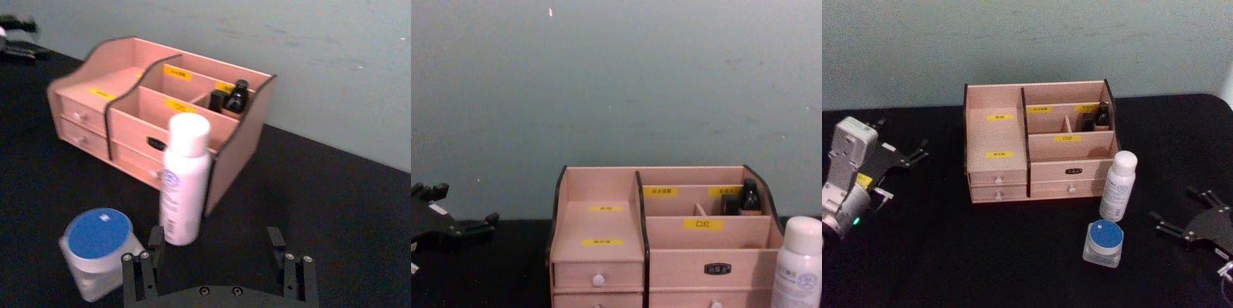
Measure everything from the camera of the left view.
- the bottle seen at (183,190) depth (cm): 23.1
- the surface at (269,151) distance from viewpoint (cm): 46.1
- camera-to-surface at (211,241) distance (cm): 29.2
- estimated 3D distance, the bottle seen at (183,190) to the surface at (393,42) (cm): 40.7
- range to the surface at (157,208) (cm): 32.2
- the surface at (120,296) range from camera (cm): 23.3
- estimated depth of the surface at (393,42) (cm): 38.9
